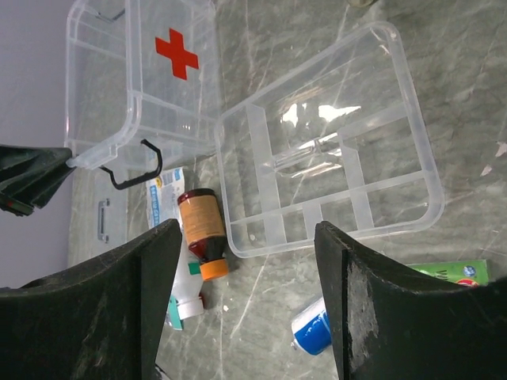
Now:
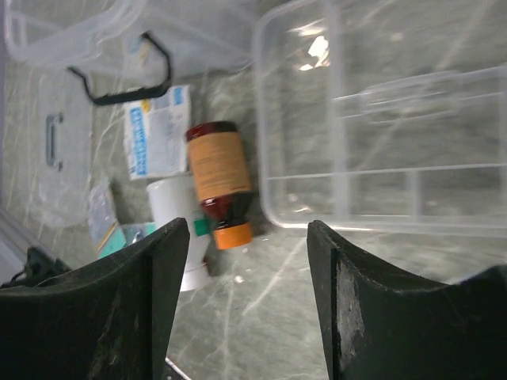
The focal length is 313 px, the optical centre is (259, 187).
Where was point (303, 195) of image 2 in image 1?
[259, 234]
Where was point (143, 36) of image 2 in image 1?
[142, 142]
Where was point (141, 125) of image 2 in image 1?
[156, 197]
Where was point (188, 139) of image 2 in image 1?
[179, 202]
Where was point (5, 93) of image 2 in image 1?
[73, 190]
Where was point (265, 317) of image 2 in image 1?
[245, 337]
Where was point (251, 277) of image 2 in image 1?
[233, 304]
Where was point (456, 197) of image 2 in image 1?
[345, 219]
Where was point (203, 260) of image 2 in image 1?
[199, 295]
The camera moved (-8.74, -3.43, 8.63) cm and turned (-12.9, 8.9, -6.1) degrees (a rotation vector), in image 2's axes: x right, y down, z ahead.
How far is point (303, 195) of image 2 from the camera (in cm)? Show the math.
Same point in image 1: (259, 234)
Lens distortion: small
With the camera's turn undone = (259, 234) rotated by (12.9, -8.9, 6.1) degrees = (209, 160)
Disparity in x = 209 - 303 = -94 px
Pixels from centre = 209 - 259 = -50 px
Depth = (focal length × move right - pixels from centre × move ahead) / disparity = (313 × (-8.74) - (-50) × 8.63) / (-94) = (-2735.62 - (-431.5)) / (-94) = -2304.12 / (-94) = 24.5 cm
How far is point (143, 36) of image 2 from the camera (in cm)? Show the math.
Same point in image 1: (142, 142)
Lens distortion: small
With the camera's turn undone = (142, 142) rotated by (12.9, -8.9, 6.1) degrees = (82, 42)
Disparity in x = 82 - 143 = -61 px
Pixels from centre = 82 - 259 = -177 px
Depth = (focal length × move right - pixels from centre × move ahead) / disparity = (313 × (-8.74) - (-177) × 8.63) / (-61) = (-2735.62 - (-1527.51)) / (-61) = -1208.11 / (-61) = 19.8 cm
